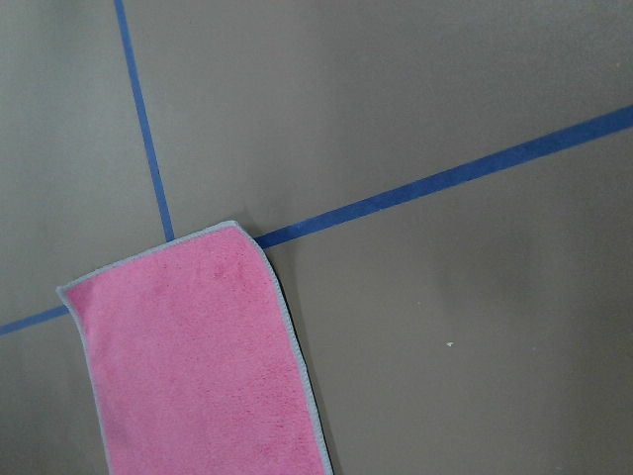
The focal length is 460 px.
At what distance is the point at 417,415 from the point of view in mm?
277

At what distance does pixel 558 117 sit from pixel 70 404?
49.3 centimetres

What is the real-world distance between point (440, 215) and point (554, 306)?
77 millimetres

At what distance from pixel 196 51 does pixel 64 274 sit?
263mm

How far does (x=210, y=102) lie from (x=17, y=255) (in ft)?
1.04

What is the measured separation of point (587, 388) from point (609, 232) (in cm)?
8.0

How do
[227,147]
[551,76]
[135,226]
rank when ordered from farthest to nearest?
[135,226]
[227,147]
[551,76]

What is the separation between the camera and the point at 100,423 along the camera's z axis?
1.421ft

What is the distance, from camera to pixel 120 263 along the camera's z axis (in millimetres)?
412

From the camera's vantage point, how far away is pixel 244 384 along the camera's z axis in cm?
33.9

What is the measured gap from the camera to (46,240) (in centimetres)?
47.4

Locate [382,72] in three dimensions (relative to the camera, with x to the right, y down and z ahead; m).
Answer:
(0.041, -0.102, 0.284)

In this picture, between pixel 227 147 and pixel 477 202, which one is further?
pixel 227 147

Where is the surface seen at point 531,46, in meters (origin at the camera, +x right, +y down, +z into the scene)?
(0.114, -0.101, 0.241)

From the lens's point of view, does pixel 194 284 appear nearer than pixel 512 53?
No

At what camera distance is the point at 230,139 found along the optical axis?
34.6 cm

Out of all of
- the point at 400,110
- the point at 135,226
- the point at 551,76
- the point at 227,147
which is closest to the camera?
the point at 551,76

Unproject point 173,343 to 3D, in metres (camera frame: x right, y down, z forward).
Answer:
(-0.119, 0.089, 0.378)

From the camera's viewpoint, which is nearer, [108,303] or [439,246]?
[439,246]

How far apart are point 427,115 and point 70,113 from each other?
1.180 ft

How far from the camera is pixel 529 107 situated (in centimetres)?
24.2

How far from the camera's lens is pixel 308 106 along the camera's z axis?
312 mm

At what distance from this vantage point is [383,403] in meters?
0.29
